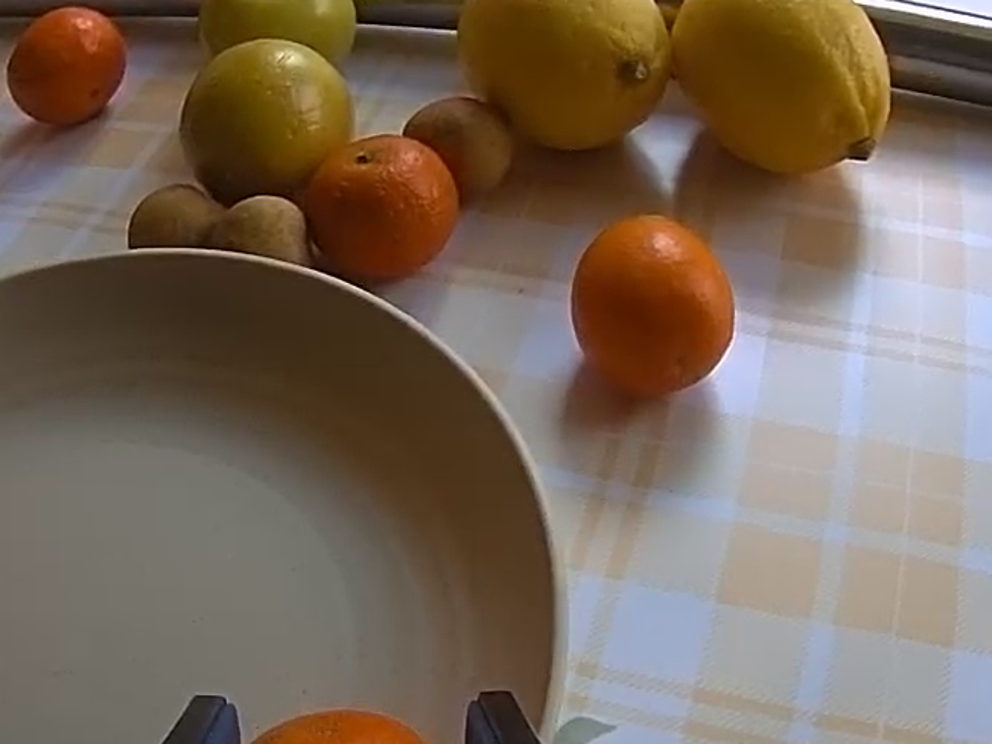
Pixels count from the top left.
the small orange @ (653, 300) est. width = 1.4in.
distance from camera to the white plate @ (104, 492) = 9.9in.
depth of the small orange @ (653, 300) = 9.1in.
